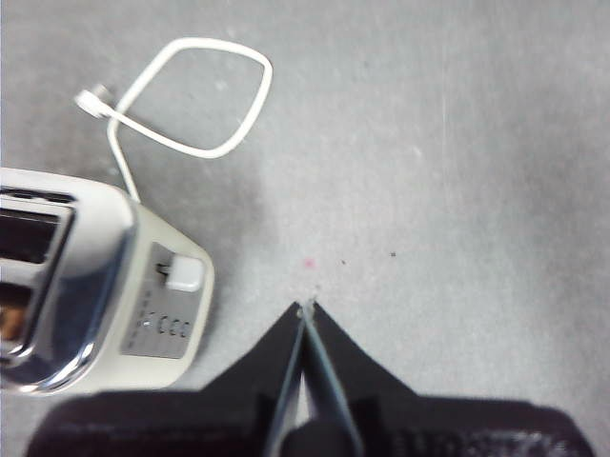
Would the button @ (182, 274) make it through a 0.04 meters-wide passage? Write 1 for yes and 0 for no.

1

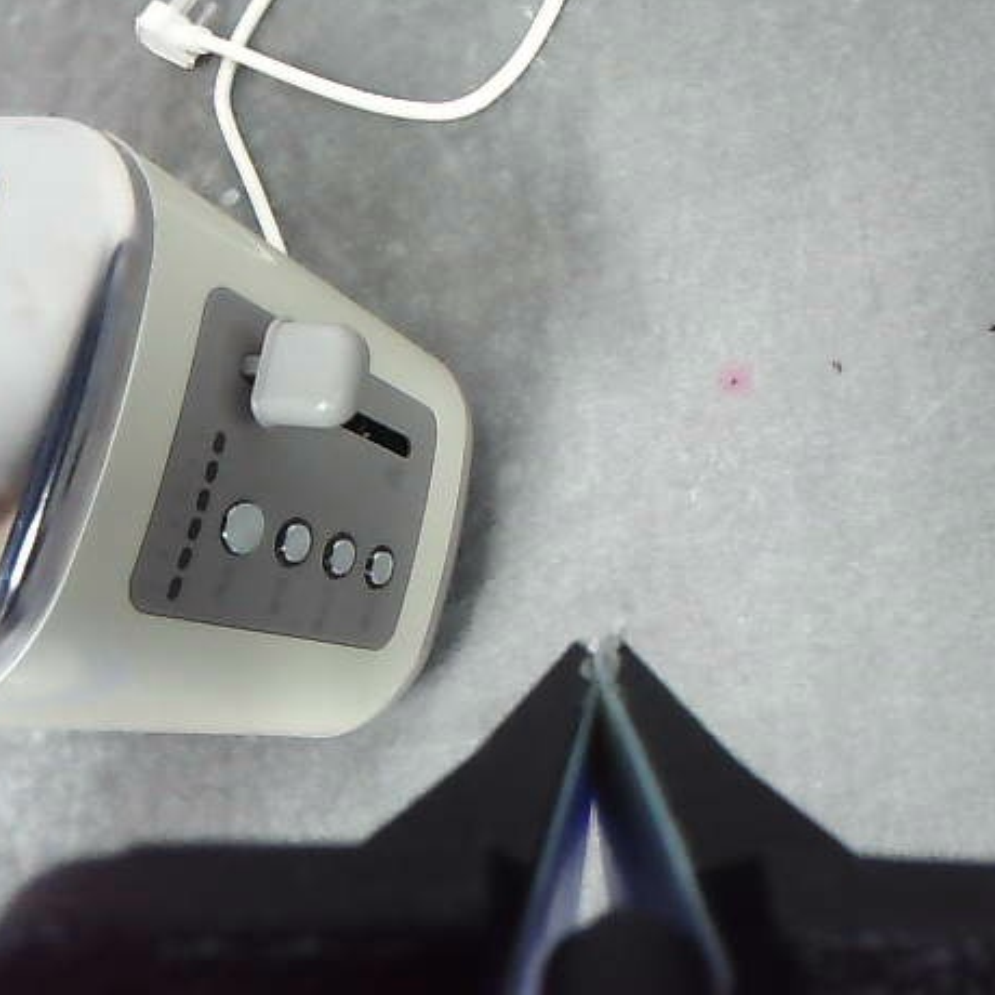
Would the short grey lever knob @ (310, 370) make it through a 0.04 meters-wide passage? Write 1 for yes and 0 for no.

1

